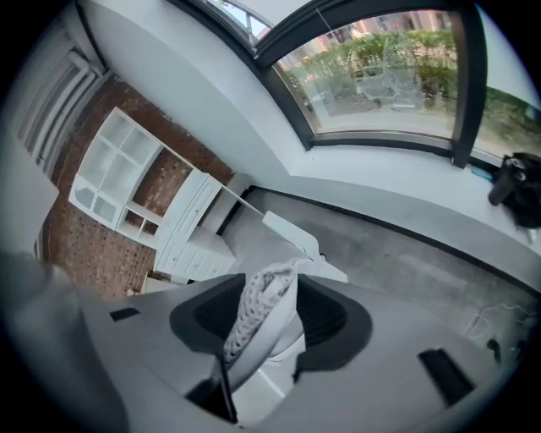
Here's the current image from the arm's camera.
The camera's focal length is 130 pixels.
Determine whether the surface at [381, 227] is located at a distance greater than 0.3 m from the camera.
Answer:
yes
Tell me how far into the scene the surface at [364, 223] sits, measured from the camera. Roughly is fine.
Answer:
0.77 m
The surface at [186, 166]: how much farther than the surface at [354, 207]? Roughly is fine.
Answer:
0.59 m
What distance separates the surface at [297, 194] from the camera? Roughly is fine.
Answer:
1.12 m
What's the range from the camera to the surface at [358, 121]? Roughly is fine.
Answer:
0.62 m
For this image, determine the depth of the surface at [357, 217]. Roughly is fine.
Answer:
0.80 m
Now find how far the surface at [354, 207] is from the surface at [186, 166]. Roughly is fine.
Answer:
1.75 m
